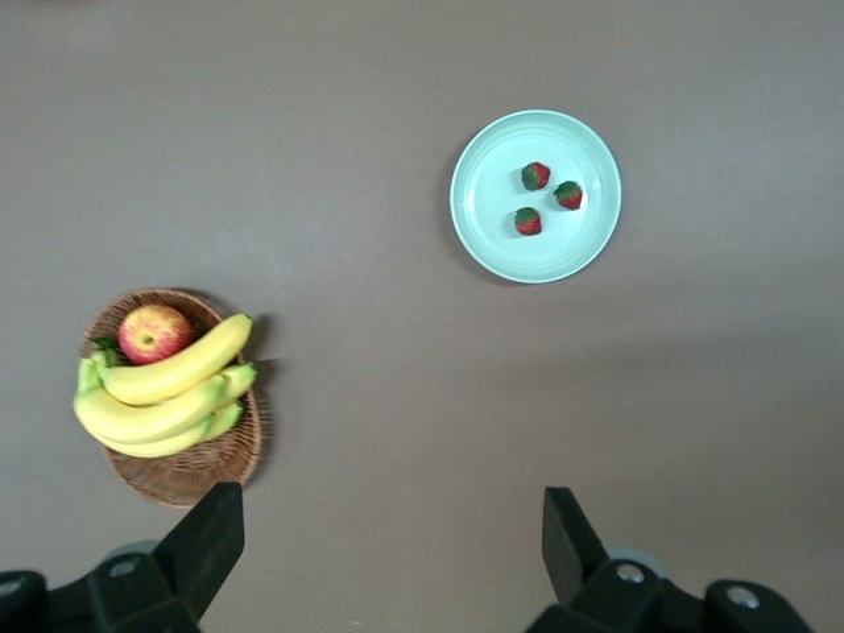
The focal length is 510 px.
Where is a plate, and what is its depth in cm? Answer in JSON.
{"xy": [495, 243], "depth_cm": 61.8}
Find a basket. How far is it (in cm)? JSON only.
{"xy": [186, 476], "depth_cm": 65.2}
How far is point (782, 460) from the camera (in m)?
0.645
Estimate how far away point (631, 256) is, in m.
0.623
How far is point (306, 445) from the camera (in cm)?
65.5
